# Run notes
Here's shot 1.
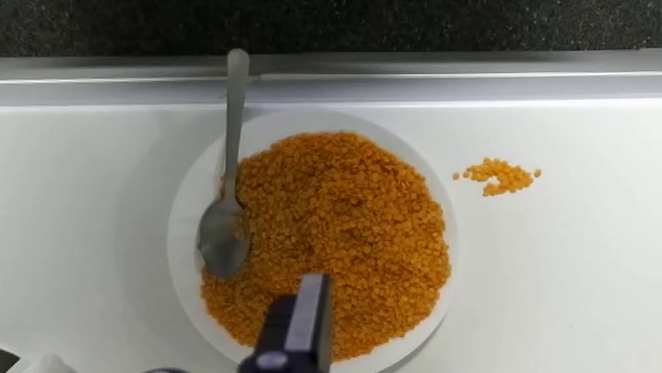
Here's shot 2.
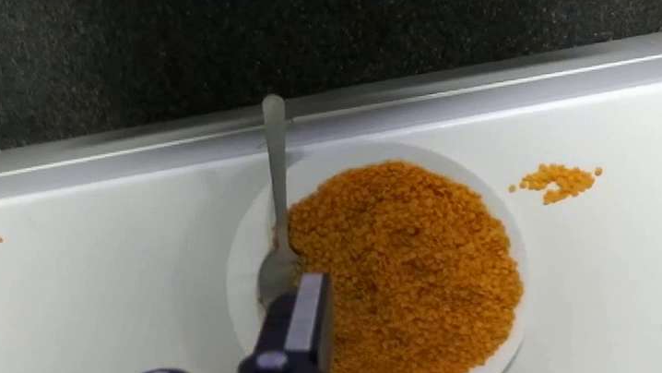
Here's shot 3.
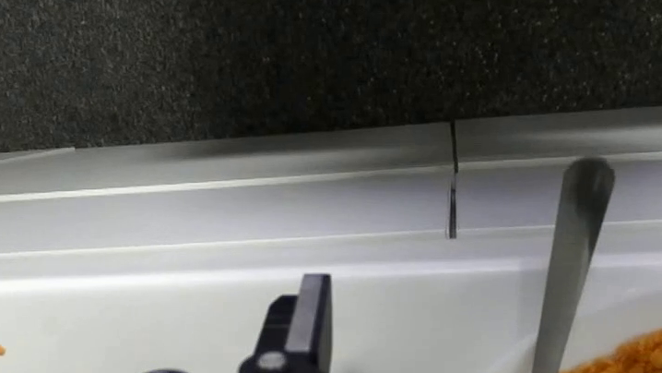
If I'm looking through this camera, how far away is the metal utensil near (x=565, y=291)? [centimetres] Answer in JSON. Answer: {"value_cm": 16.9}
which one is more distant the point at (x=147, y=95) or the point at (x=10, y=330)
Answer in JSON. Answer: {"value": "point at (x=147, y=95)"}
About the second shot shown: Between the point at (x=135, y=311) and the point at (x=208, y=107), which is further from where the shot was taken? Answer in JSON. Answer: {"value": "point at (x=208, y=107)"}
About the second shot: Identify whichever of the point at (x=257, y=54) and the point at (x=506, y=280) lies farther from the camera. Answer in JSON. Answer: {"value": "point at (x=257, y=54)"}
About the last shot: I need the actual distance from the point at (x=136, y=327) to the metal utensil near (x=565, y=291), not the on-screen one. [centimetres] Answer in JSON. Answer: {"value_cm": 13.9}
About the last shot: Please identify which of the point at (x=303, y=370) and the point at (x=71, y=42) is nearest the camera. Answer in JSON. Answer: {"value": "point at (x=303, y=370)"}
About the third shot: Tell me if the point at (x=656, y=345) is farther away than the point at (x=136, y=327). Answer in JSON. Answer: {"value": false}
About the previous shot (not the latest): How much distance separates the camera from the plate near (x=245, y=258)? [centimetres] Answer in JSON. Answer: {"value_cm": 41.4}
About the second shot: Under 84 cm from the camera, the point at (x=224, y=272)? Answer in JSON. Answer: {"value": true}
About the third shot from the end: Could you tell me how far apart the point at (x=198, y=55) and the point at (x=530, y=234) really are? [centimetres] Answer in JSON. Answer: {"value_cm": 97.1}
